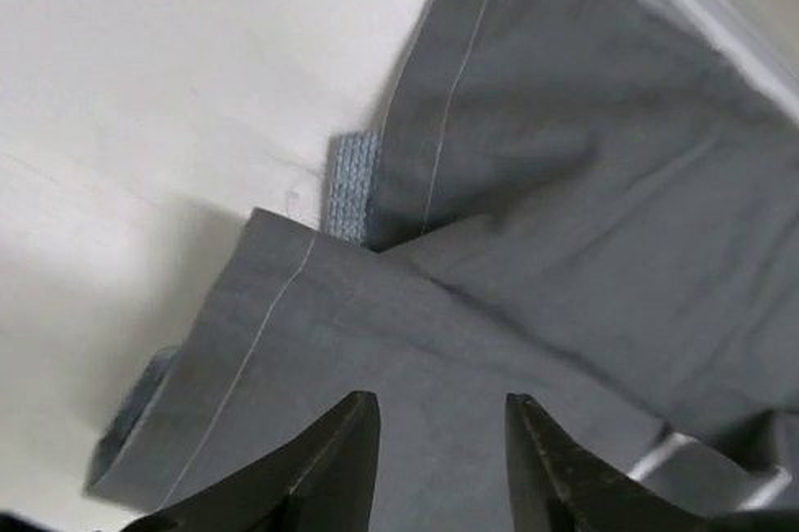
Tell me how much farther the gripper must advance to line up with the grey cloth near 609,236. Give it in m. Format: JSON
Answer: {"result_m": 0.122}
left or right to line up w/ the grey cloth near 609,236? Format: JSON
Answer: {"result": "right"}
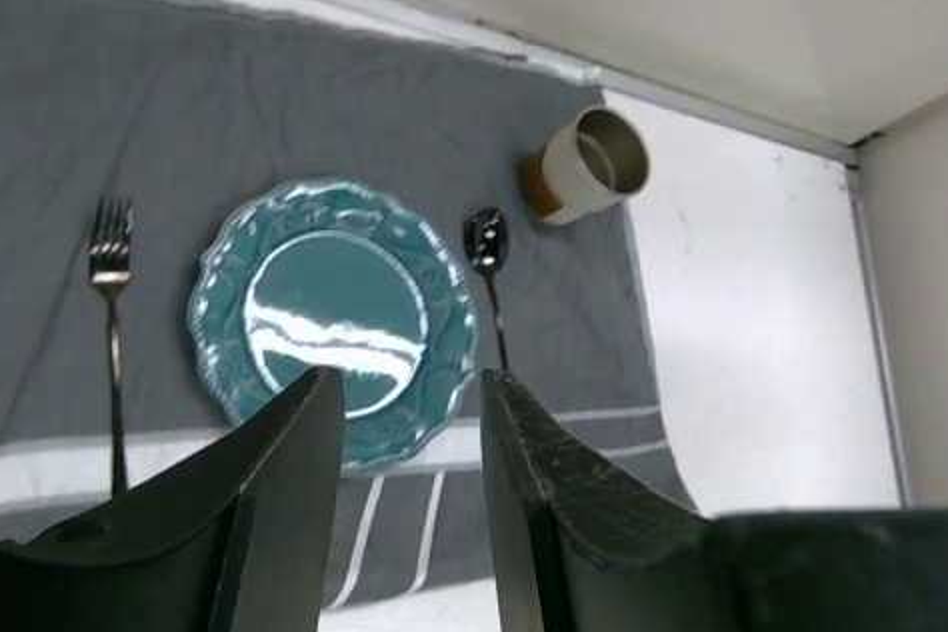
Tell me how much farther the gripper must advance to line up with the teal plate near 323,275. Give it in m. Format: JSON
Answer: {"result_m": 0.276}
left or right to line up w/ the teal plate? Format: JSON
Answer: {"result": "left"}
